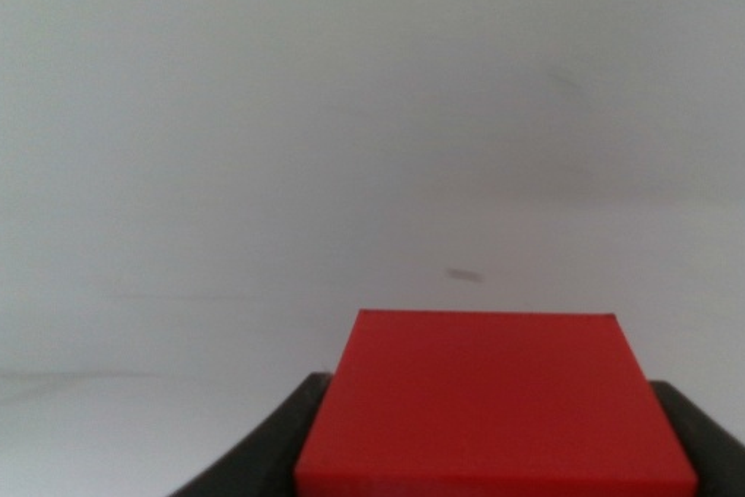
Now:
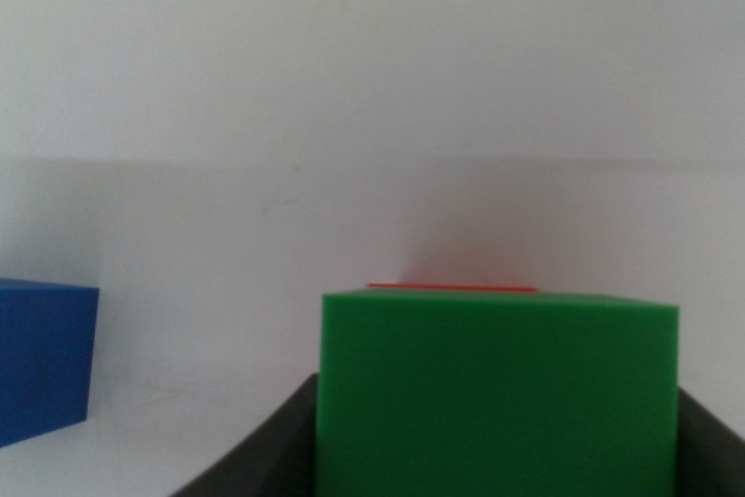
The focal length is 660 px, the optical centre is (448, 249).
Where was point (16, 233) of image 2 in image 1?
out of view
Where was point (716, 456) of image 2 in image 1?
on the gripper
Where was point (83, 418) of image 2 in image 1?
out of view
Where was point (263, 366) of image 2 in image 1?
out of view
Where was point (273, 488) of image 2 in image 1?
on the gripper
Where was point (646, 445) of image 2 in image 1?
on the gripper
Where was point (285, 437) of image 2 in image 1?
on the gripper
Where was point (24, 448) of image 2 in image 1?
out of view
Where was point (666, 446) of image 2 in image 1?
on the gripper
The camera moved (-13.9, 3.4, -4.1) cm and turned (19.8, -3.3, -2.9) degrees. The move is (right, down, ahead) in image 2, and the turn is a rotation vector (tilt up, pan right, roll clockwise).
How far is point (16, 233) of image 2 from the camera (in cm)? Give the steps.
Match in image 1: out of view, so can't triangulate
Depth ~ 25.6 cm
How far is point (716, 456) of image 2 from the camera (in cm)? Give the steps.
Match in image 1: it moves with the camera, so can't triangulate
Depth ~ 8.8 cm
